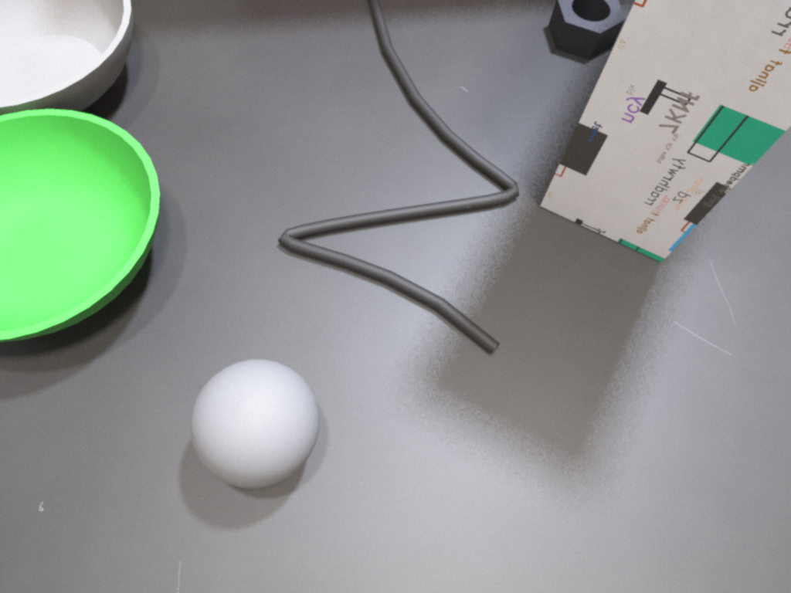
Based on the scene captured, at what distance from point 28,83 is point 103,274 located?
0.120 m

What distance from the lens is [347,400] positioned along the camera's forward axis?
0.726ft

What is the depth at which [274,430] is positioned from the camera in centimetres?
17.6

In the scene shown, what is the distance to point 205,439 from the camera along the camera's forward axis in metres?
0.177

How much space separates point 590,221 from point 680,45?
0.305 feet

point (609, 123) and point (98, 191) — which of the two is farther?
point (98, 191)

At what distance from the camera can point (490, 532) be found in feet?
0.665

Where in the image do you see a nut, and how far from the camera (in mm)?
(582, 32), 293 mm

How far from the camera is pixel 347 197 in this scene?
0.262 m

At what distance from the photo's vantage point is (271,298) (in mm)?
239

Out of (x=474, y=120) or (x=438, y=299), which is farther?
(x=474, y=120)

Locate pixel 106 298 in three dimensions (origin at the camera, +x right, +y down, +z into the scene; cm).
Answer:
(-10.4, 0.1, 20.6)

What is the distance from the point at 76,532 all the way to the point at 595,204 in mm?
235

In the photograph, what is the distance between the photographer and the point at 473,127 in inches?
11.12

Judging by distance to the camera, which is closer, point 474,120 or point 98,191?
point 98,191

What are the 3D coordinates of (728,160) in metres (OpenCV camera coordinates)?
(0.113, -0.046, 0.194)

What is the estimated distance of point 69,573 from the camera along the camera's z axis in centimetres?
19.2

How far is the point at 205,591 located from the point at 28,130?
0.646ft
